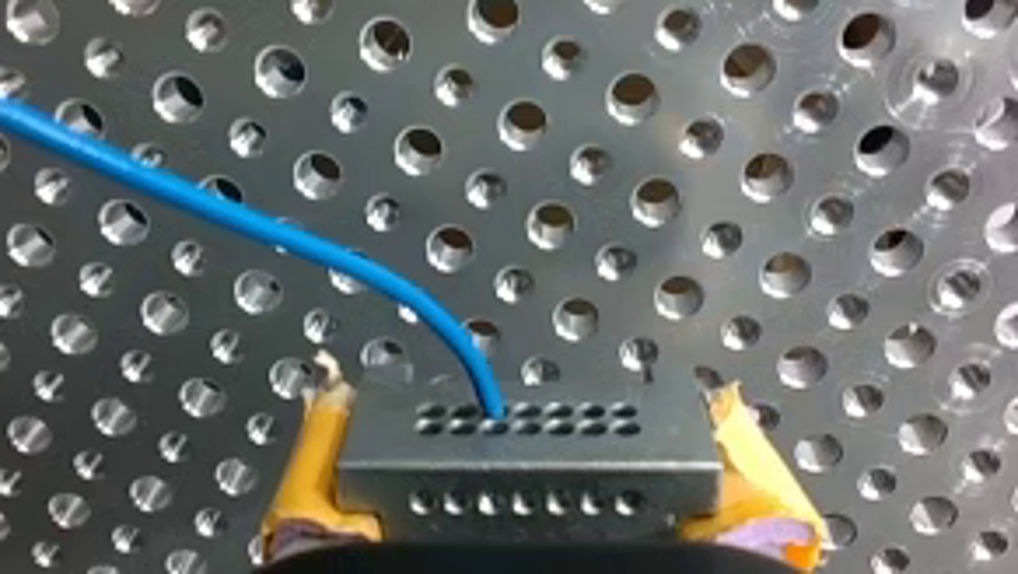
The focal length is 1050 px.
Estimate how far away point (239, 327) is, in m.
0.21
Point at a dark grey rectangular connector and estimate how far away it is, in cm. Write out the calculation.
Location: (596, 467)
Opposite edges: (340, 461), (714, 457)
Size in the image = √((714 − 340)² + (461 − 457)²) = 374 px
Actual size ≈ 4.0 cm
Depth = focal length × actual size / size in the image = 1050 × 4.0 / 374 = 11.2 cm
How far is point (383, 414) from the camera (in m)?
0.12
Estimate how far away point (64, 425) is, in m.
0.23
